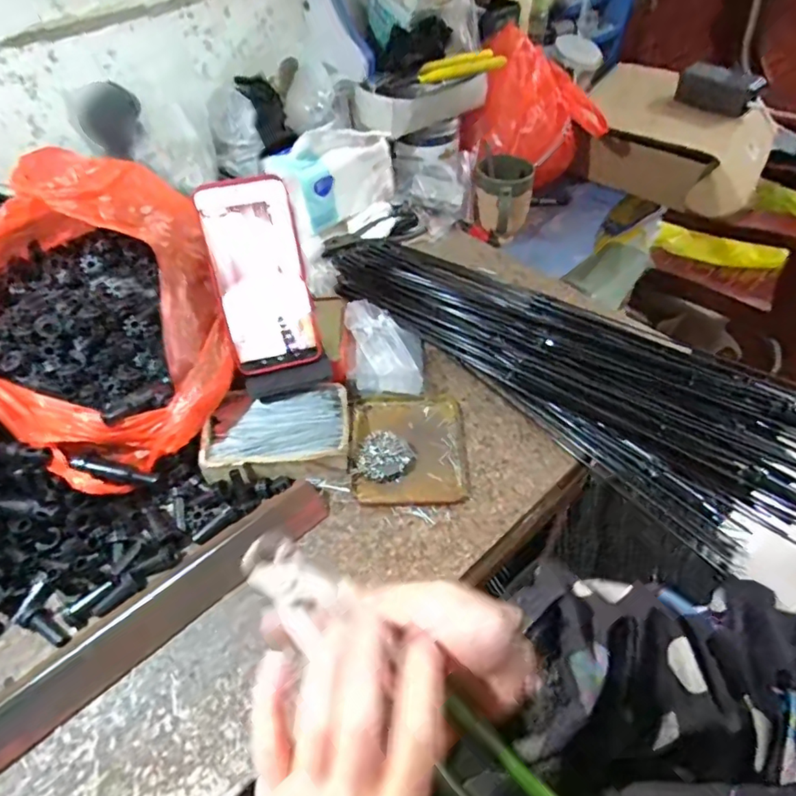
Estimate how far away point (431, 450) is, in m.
0.50
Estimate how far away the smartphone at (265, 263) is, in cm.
48.3
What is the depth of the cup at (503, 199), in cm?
79.8
